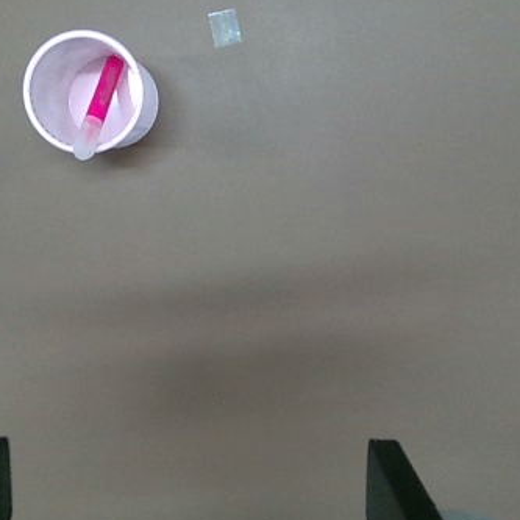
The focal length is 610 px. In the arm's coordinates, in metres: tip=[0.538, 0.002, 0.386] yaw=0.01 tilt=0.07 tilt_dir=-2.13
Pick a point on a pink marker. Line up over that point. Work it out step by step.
Pink marker: at (88, 135)
Where the gripper would land: (235, 228)
Gap right in the picture ≈ -0.113 m
Gap up in the picture ≈ 0.086 m
Picture right, in the arm's axes = (cos(yaw), sin(yaw)) = (cos(0.01), sin(0.01)) = (1.000, 0.010)
Picture up, in the arm's axes = (-sin(yaw), cos(yaw)) = (-0.010, 1.000)
Move = gap right * picture right + gap up * picture up = -0.113 * (1.000, 0.010) + 0.086 * (-0.010, 1.000) = (-0.114, 0.085) m
New position = tip + move = (0.538, 0.002) + (-0.114, 0.085) = (0.424, 0.087) m
Length of the move = sqrt((-0.114)^2 + 0.085^2) = 0.142 m
Lined up before the move (within 0.02 m)? 0.142 >= 0.02, so no
